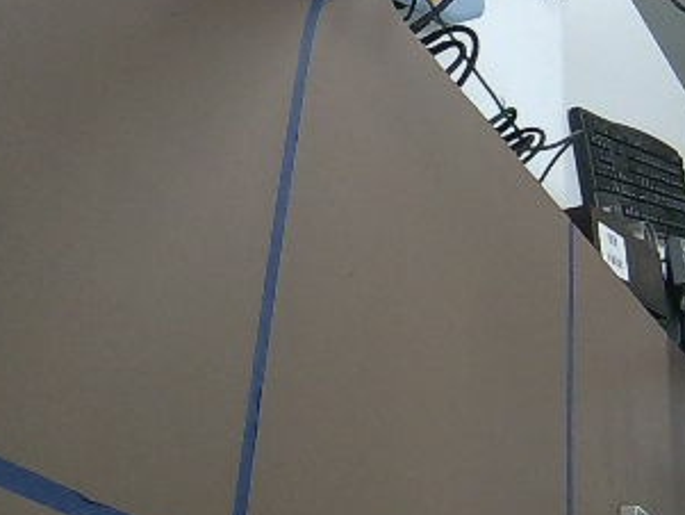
1. What's the camera's distance to the spot at (x=383, y=62) (inches)? Return JSON.
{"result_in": 27.7}
2. please estimate depth for the spot at (x=287, y=361)
Use inches. Return JSON.
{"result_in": 21.7}
3. Check whether the distance from the camera to the spot at (x=601, y=192) is below 100 inches. Return JSON.
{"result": true}
